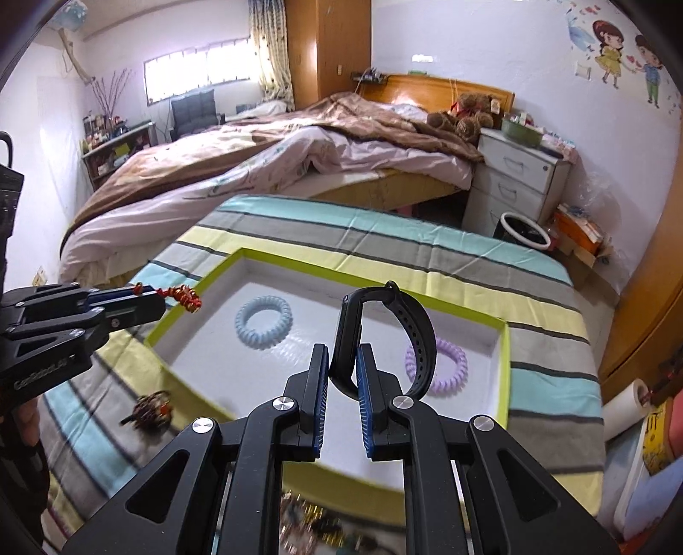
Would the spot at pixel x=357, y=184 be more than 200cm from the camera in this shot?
no
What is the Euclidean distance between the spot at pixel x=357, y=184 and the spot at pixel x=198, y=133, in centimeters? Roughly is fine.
Roughly 167cm.
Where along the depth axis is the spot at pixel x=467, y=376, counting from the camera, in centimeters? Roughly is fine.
About 19cm.
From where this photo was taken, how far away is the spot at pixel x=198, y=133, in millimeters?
The spot at pixel x=198, y=133 sits about 1617mm away.
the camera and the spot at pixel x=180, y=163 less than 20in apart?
no
